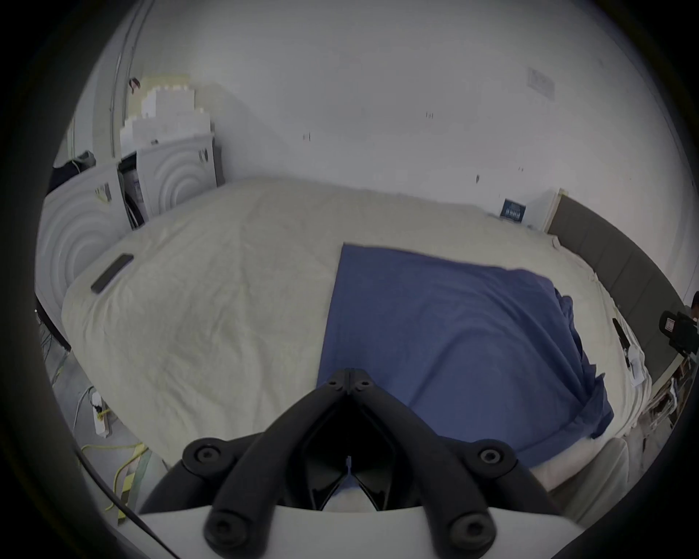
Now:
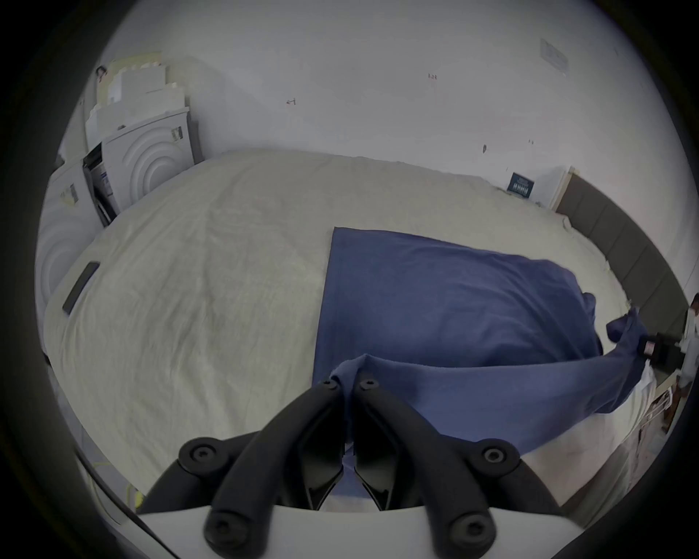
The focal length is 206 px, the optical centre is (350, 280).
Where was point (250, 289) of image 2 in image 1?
[279, 281]
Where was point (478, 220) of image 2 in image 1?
[464, 240]
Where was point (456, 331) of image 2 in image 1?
[434, 315]
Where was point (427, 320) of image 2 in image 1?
[411, 306]
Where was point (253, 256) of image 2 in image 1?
[281, 259]
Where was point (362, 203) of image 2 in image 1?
[365, 226]
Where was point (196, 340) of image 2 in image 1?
[235, 312]
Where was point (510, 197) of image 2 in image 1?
[502, 222]
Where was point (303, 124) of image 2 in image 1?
[317, 157]
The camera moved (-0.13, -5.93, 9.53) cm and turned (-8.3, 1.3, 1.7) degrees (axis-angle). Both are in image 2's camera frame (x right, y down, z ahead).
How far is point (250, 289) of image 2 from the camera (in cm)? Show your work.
Match in image 1: (279, 281)
Lens distortion: too large to triangulate
Depth by eye ≈ 26.1 cm
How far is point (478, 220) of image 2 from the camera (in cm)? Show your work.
Match in image 1: (464, 240)
Lens distortion: too large to triangulate
Depth by eye ≈ 47.5 cm
